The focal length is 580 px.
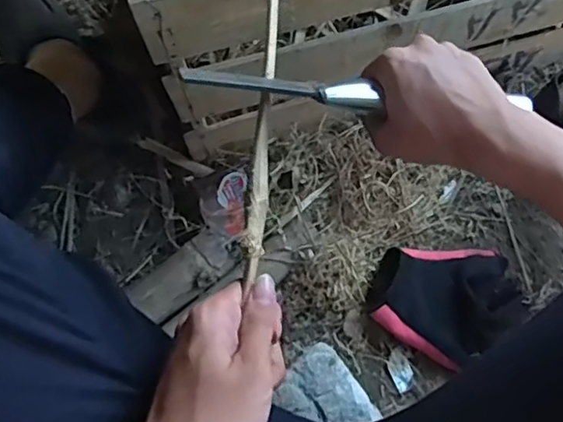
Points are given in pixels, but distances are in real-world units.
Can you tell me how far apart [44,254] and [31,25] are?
0.473m

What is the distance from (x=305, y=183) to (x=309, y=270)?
4.22 inches

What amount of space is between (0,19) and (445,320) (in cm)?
68.4

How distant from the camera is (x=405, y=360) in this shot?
684 millimetres

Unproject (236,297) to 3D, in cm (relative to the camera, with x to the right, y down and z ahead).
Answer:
(-2.6, 5.0, 38.3)

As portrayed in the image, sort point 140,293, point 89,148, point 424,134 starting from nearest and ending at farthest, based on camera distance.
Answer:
point 424,134, point 140,293, point 89,148

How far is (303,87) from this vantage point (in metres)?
0.397

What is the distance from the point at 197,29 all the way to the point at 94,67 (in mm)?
303

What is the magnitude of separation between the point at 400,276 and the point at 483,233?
0.440 feet

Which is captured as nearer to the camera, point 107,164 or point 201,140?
point 201,140

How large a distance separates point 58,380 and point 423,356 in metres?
0.428

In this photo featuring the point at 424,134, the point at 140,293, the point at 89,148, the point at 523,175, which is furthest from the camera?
the point at 89,148

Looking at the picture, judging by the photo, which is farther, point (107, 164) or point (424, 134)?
point (107, 164)

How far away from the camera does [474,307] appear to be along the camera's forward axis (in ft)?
2.193

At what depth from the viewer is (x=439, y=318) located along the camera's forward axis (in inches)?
26.67

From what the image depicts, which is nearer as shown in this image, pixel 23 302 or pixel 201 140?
pixel 23 302

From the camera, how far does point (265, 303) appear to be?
1.269 feet

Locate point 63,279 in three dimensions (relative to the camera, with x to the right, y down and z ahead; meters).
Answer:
(-0.135, 0.040, 0.401)

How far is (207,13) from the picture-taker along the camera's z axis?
492 millimetres

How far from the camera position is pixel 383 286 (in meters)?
0.684

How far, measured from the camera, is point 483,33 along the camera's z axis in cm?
65.5

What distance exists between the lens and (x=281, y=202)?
0.737 metres

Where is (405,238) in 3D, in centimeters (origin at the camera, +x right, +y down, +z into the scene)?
(15.5, 3.2, 72.2)
